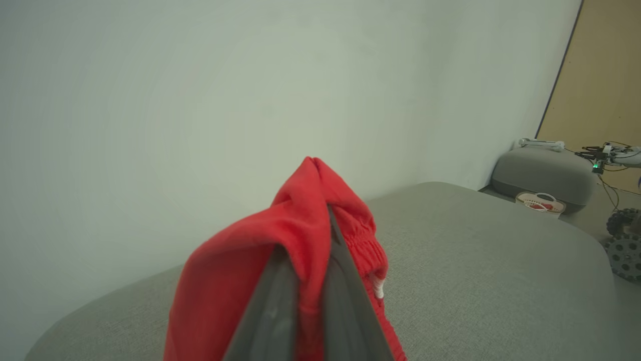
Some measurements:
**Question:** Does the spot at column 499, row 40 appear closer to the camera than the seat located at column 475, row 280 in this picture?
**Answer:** No.

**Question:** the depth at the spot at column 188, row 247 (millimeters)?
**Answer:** I'd say 422 mm.

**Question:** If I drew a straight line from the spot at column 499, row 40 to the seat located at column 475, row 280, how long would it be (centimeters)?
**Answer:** About 74.5 cm, straight-line.

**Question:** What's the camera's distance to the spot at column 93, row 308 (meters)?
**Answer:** It's about 0.264 m away.

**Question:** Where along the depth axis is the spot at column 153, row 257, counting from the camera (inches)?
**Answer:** Approximately 15.6 in.

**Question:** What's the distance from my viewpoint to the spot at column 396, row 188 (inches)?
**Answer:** Around 27.8 in.

